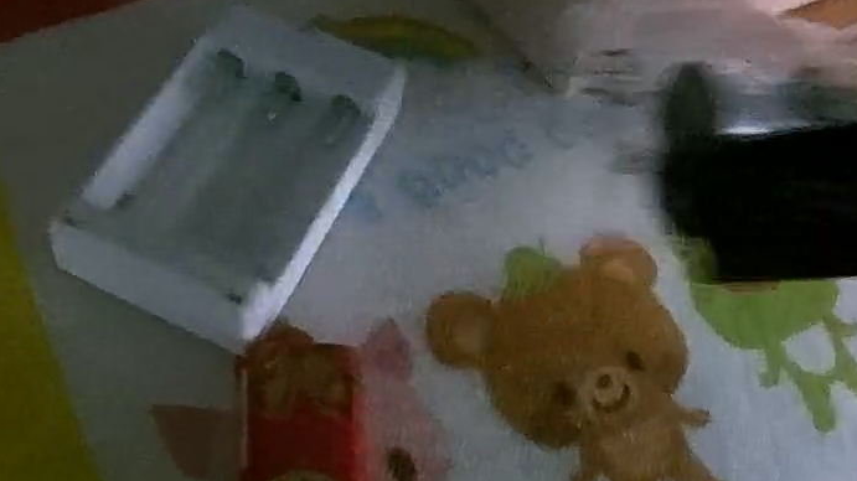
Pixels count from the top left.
> Please say which way the charger must be moved horizontally for it to be centred in this photo.
right
> width of the charger more than 7 cm?
No.
